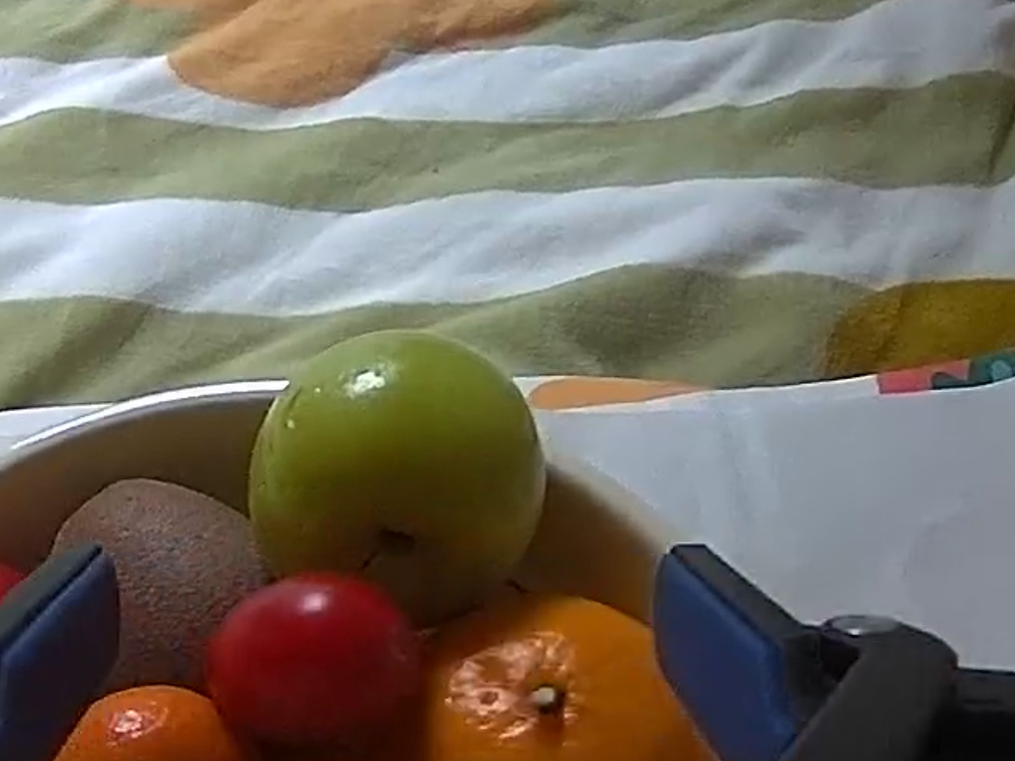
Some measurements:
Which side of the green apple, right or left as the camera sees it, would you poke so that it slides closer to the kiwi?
right
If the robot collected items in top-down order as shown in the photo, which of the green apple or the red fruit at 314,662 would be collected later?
the red fruit
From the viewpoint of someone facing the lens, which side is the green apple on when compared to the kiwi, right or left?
left
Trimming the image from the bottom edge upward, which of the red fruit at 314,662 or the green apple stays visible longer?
the green apple
